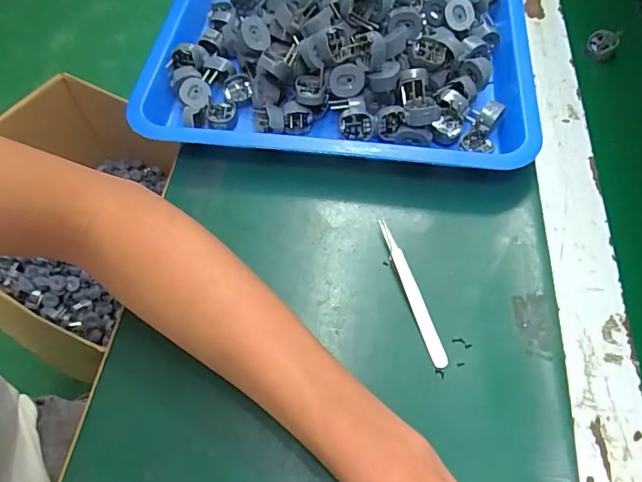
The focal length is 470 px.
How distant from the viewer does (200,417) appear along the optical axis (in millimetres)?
289

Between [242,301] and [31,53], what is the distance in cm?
187.1

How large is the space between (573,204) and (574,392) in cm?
14.7

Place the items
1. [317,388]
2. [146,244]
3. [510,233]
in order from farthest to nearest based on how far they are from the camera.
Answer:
[510,233], [146,244], [317,388]

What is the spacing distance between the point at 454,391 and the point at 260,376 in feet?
0.42

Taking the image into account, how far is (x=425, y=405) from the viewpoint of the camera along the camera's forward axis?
0.30 meters

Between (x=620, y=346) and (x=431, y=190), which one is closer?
(x=620, y=346)

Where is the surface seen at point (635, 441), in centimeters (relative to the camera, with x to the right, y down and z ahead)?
(18.5, 11.8, 28.4)

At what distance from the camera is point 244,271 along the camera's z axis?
0.29 metres

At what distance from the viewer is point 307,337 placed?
0.896 feet

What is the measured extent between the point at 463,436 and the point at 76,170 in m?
0.29

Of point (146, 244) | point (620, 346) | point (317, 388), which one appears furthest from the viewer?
point (620, 346)

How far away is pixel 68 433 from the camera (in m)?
0.47

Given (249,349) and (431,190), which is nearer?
(249,349)

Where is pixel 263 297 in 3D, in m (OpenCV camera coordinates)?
(-0.034, 0.034, 0.280)

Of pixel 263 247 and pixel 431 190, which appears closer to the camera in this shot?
pixel 263 247

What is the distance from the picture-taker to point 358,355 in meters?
0.31

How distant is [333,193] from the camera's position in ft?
1.28

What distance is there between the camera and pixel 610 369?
30.7 cm

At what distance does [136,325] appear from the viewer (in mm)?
305

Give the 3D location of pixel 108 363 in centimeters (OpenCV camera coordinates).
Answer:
(-13.8, 7.9, 30.3)

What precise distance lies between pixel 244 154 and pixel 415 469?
0.906ft

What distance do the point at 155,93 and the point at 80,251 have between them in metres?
0.19
